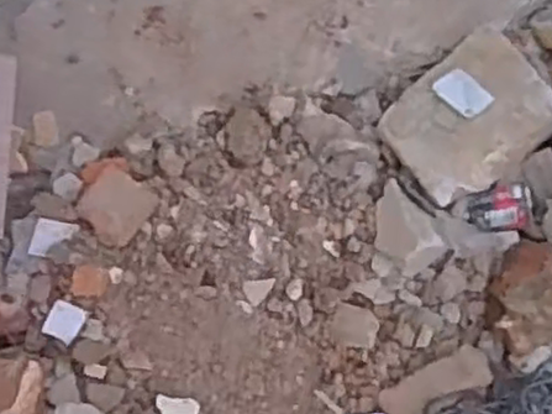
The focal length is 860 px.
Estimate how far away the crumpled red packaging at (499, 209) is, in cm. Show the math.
Edges: (464, 209), (533, 209)
Physical size ≈ 11.3 cm
Size in the image = 533 - 464 = 69 px
Distance from the camera = focal length · physical size / size in the image = 860 · 11.3 / 69 = 140.8 cm
